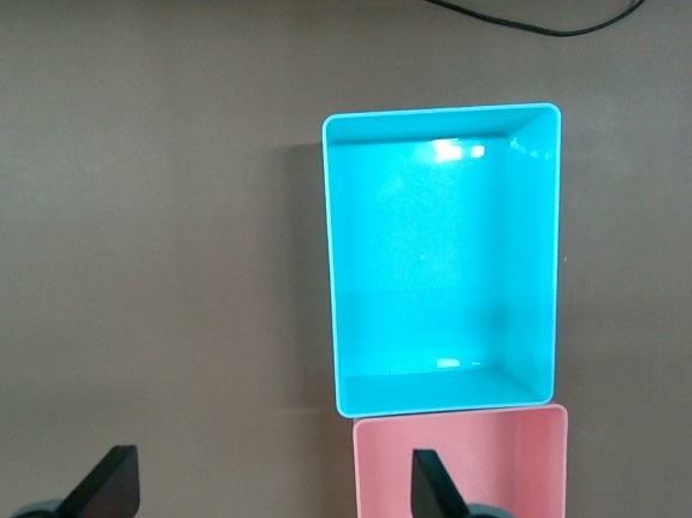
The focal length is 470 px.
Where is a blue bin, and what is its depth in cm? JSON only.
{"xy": [442, 197], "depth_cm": 57.2}
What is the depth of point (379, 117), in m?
0.457
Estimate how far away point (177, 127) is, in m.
0.557
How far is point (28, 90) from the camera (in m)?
0.548
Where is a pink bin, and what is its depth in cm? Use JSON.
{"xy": [503, 456], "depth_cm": 62.0}
